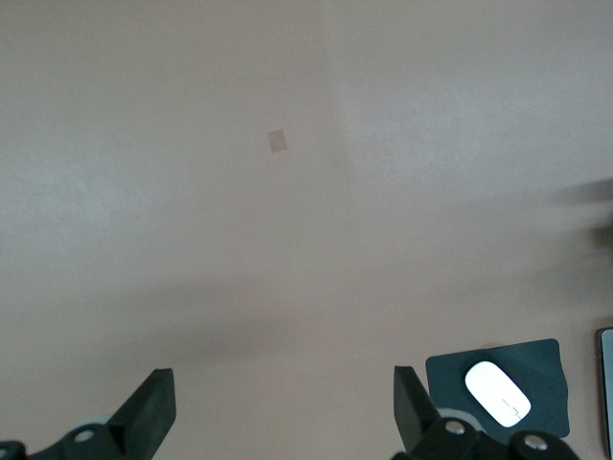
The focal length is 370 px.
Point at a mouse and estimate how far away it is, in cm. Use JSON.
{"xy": [498, 396], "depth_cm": 54.4}
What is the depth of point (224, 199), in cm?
54.5
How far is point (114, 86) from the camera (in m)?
0.532
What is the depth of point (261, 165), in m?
0.541
